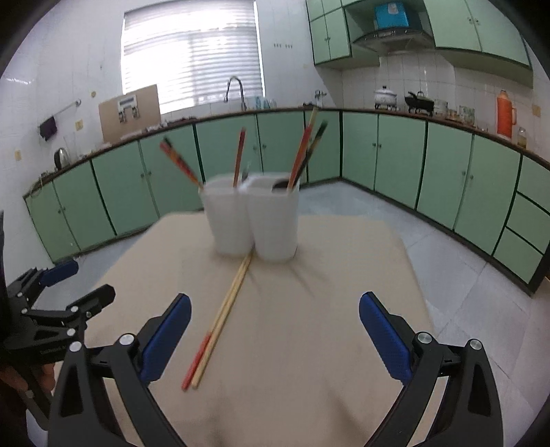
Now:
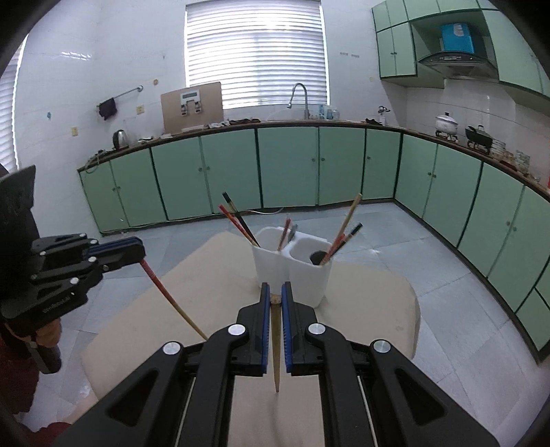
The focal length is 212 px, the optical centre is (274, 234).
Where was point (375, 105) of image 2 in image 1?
[311, 90]
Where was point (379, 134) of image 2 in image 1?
[318, 115]
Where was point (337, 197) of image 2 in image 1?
hidden
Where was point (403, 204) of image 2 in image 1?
[351, 180]
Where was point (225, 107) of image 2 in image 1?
[162, 111]
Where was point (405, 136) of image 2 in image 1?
[344, 114]
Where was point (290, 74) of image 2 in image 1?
[225, 70]
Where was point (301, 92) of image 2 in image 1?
[237, 86]
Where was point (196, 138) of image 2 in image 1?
[135, 142]
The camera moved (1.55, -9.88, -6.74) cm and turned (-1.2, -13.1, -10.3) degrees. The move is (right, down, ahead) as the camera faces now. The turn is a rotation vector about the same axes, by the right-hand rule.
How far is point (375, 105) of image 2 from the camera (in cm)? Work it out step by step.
Match in image 1: (311, 90)
Lens distortion: too large to triangulate
Depth by eye ≈ 188.4 cm
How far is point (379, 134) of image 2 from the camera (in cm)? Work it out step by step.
Match in image 1: (318, 115)
Lens distortion: too large to triangulate
Depth by eye ≈ 157.6 cm
